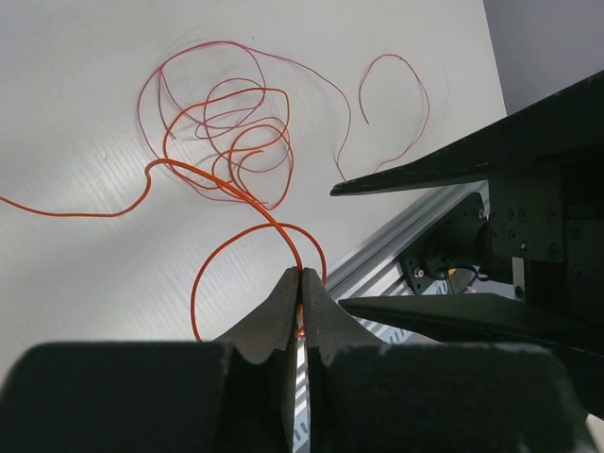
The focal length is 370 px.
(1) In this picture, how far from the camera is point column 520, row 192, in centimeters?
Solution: 16.7 cm
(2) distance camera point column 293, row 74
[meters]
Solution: 0.397 m
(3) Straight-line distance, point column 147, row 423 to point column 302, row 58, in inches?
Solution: 16.7 in
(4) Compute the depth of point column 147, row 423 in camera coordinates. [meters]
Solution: 0.030 m
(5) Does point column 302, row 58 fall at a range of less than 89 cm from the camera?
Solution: Yes
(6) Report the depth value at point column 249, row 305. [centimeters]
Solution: 38.9 cm
